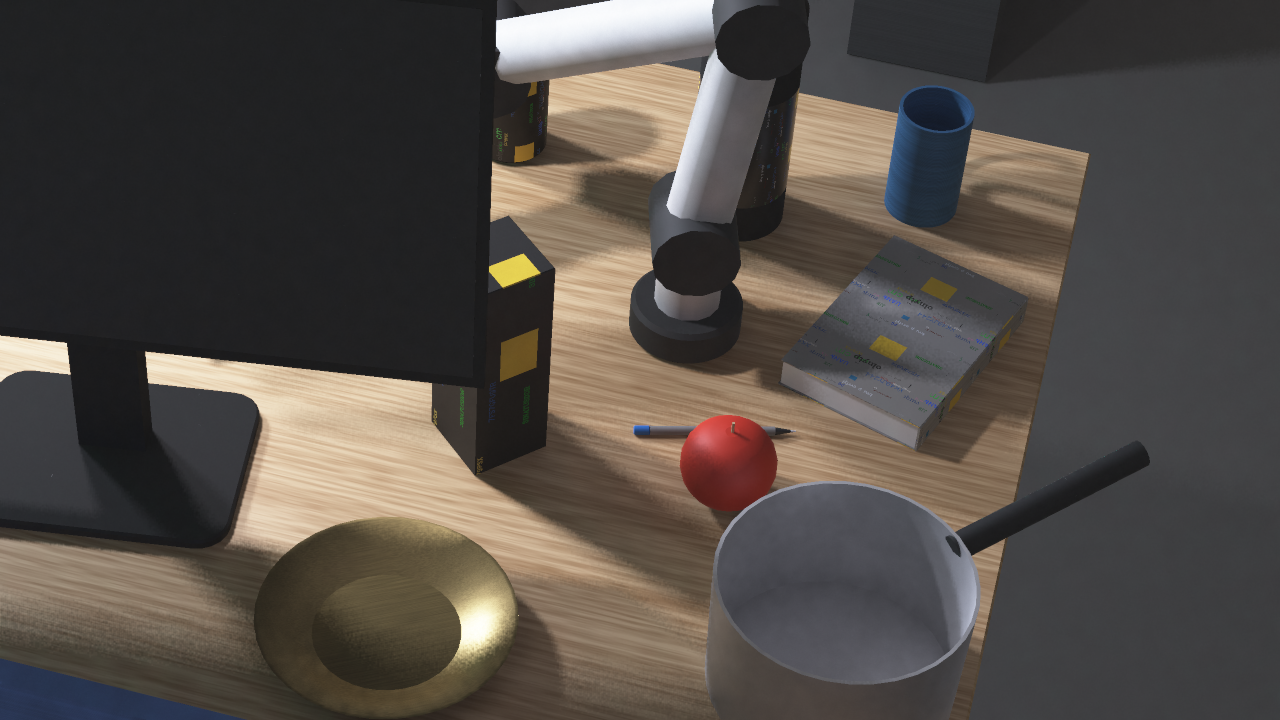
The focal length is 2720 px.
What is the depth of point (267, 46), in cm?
189.8
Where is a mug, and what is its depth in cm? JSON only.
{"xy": [928, 156], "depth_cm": 242.8}
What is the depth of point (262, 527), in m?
2.18
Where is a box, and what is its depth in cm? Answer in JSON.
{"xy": [511, 360], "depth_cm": 216.1}
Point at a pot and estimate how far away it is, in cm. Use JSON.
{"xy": [859, 597], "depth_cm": 215.8}
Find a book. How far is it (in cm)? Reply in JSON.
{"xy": [903, 342], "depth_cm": 233.4}
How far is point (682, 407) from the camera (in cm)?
230.3
